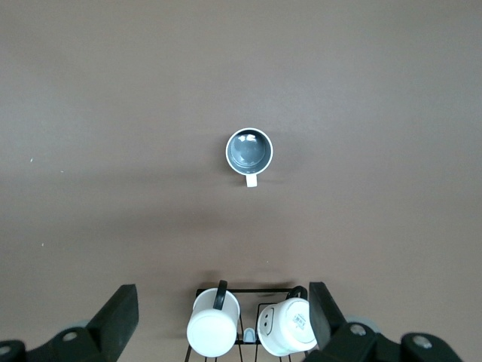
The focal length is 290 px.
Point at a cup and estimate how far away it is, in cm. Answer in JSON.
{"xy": [248, 147], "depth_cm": 59.4}
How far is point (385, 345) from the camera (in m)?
0.103
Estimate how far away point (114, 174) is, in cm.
61.9
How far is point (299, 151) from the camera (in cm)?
60.9
